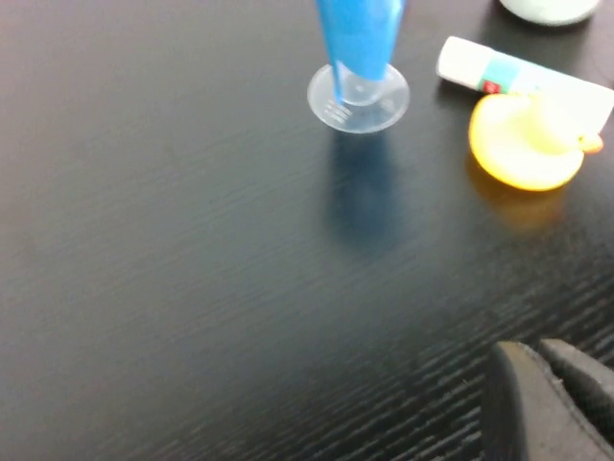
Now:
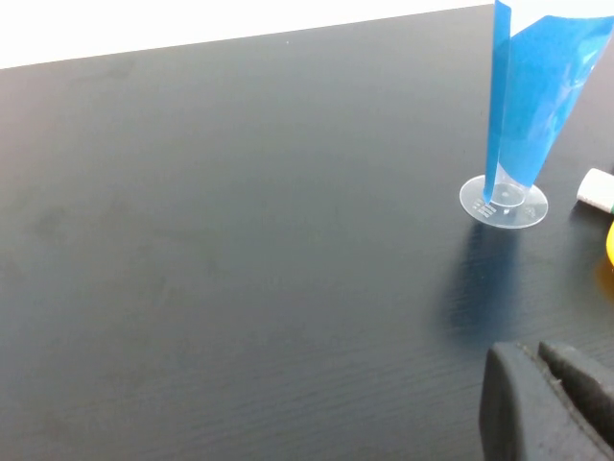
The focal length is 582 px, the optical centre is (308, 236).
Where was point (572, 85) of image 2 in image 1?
out of view
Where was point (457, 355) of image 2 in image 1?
[321, 314]
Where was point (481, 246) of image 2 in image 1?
[342, 160]
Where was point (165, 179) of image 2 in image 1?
out of view
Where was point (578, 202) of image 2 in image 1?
[441, 81]
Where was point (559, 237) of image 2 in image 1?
[422, 132]
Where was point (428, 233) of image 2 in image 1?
[278, 157]
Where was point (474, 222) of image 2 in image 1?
[331, 130]
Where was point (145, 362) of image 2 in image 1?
out of view
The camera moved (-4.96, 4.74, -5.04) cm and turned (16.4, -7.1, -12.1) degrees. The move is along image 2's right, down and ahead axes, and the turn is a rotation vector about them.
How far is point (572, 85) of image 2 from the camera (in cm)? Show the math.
In image 1: out of view, so can't triangulate
Depth ≈ 28.6 cm
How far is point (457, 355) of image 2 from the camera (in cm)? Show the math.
In image 1: (321, 314)
Lens distortion: small
Without the rotation = (321, 314) rotated by (-16.4, 7.1, 12.1) degrees = (361, 505)
Parallax in y = 505 - 355 = 150 px
Pixels from centre = 505 - 236 = 269 px
Depth = (focal length * move down - pixels from centre * move ahead) / parallax = (582 * 4.74 - 269 * (-5.04)) / 150 = (2758.68 - (-1355.76)) / 150 = 4114.44 / 150 = 27.4 cm
